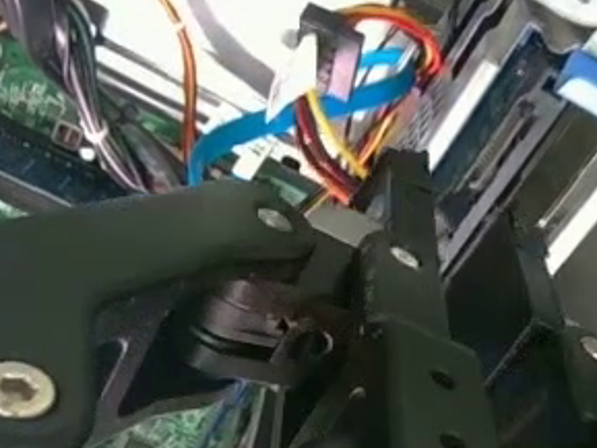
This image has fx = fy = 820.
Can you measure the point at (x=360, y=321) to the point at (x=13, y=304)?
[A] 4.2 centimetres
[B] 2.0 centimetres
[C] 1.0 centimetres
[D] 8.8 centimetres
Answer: A
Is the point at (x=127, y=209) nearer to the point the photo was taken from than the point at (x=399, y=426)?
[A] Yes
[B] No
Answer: B
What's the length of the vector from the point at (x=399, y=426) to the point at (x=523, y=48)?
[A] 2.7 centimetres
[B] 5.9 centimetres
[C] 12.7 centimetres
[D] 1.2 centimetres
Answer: C
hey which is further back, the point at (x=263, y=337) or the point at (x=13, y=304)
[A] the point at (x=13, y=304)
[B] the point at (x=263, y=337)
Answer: B
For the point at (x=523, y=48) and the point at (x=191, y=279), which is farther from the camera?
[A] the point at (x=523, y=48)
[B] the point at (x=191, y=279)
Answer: A
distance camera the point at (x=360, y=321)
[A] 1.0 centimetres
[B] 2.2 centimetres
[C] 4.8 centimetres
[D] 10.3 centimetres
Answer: D
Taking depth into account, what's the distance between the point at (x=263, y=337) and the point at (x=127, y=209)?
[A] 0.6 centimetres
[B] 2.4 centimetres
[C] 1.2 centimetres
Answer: B
